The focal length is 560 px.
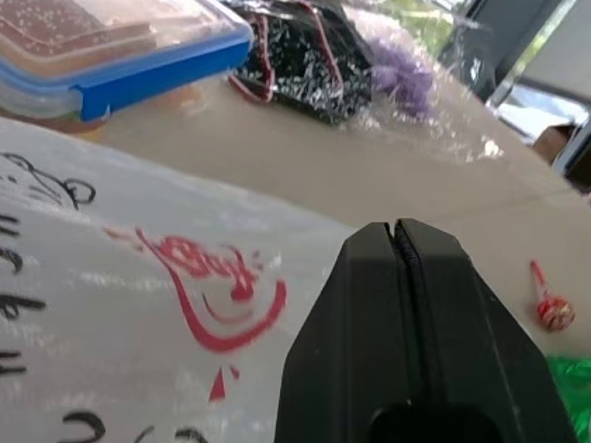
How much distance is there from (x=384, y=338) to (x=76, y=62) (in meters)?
0.23

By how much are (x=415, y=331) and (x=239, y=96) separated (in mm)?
364

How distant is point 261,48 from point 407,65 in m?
0.17

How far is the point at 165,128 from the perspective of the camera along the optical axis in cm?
33.6

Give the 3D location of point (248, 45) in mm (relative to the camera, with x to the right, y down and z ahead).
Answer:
(-31, -115, 361)

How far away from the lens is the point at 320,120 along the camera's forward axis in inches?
17.24

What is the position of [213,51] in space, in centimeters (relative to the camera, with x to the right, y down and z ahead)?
(-4.7, -9.8, 32.1)

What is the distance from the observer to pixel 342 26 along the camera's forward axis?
0.47 m

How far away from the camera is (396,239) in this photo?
8.7cm

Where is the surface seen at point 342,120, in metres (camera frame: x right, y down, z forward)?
(0.039, -0.083, 0.453)

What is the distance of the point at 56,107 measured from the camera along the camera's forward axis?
0.23 metres

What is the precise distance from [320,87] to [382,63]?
96mm

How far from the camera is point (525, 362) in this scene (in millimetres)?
62

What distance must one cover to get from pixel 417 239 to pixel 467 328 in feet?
0.07

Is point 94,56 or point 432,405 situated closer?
point 432,405

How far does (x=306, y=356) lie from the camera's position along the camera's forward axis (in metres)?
0.07

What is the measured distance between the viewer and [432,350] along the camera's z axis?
62 millimetres

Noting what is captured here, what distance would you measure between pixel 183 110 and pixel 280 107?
3.48 inches

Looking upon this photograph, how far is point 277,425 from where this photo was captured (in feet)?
0.20

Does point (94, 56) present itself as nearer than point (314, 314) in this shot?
No
